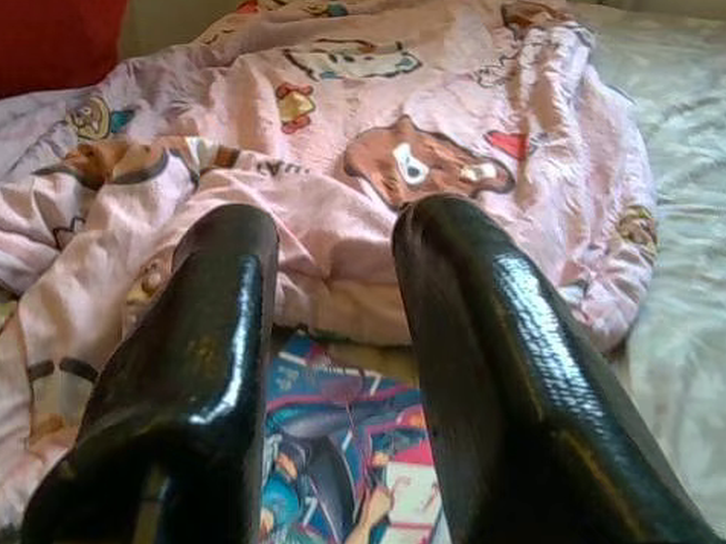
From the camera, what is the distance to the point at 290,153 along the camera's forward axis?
0.690 meters

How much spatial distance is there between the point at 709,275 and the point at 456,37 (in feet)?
1.833

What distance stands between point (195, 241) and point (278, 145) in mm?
612

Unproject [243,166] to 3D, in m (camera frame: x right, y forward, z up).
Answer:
(-0.111, 0.550, 0.096)

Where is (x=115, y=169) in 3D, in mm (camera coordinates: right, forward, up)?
(-213, 506, 87)

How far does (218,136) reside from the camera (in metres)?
0.686

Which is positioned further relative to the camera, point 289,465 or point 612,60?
point 612,60

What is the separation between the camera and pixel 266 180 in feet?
1.733

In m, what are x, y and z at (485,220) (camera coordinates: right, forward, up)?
(0.017, 0.089, 0.007)

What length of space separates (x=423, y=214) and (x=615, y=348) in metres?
0.475

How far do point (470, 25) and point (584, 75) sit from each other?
0.741 ft

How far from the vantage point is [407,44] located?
3.203 feet

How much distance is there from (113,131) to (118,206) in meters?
0.298

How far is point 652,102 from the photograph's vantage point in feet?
3.066

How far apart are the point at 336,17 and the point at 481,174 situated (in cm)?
50.9

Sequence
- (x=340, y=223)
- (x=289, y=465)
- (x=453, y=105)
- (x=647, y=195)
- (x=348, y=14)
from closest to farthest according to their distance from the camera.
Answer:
(x=289, y=465)
(x=340, y=223)
(x=647, y=195)
(x=453, y=105)
(x=348, y=14)

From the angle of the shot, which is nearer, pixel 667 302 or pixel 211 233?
pixel 211 233

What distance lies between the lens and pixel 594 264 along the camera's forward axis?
574 millimetres

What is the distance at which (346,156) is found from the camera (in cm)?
68.9

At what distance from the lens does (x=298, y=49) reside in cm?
93.3

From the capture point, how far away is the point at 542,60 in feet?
2.986

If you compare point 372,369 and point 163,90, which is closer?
point 372,369

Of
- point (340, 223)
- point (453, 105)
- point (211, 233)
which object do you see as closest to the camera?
point (211, 233)
